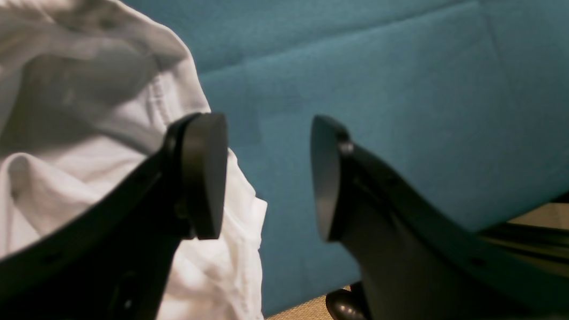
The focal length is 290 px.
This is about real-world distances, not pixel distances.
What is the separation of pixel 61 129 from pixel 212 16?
0.117m

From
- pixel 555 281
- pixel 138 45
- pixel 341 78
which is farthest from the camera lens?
pixel 341 78

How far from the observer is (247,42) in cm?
19.7

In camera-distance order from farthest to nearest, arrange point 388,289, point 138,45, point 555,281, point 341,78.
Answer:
point 341,78 → point 138,45 → point 388,289 → point 555,281

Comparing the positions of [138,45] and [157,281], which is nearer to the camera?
[157,281]

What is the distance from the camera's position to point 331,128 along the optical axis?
0.095 m

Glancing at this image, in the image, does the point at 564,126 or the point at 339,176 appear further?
the point at 564,126

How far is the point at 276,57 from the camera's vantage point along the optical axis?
201 millimetres

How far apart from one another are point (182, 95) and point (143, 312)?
0.113 meters

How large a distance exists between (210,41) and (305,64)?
2.63 inches

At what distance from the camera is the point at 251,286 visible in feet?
0.568

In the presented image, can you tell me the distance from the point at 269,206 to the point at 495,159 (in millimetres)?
183

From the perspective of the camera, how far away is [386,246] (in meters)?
0.073

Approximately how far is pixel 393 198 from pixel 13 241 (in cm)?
19.1

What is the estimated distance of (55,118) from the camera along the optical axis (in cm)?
16.2

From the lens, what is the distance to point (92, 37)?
13.0 centimetres

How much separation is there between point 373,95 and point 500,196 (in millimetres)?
129

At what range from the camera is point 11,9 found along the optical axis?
0.338ft

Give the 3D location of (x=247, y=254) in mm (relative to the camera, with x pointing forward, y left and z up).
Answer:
(174, 22, -56)

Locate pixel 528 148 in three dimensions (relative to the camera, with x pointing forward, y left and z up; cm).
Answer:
(24.9, -19.7, 0.9)

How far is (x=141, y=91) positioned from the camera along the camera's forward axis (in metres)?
0.160

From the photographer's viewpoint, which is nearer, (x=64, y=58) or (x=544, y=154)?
(x=64, y=58)

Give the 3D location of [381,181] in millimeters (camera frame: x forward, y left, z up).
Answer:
(78, -25, -5)
